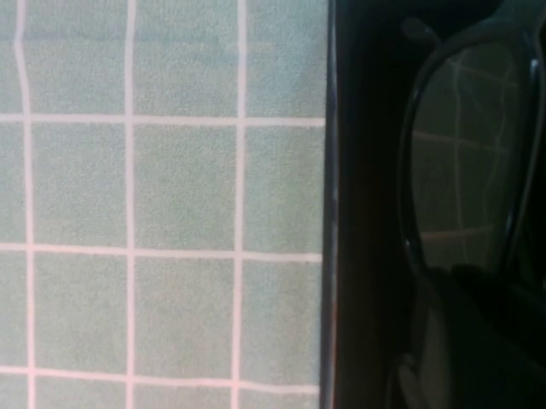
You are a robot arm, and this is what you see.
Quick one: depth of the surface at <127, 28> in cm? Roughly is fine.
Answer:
20 cm
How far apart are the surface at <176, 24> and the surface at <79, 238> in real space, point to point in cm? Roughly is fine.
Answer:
9 cm
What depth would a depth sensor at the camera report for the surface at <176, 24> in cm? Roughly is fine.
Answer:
20 cm
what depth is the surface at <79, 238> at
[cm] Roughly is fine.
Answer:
21 cm
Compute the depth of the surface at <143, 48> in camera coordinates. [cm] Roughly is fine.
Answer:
20 cm
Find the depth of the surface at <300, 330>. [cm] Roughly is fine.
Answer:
20 cm
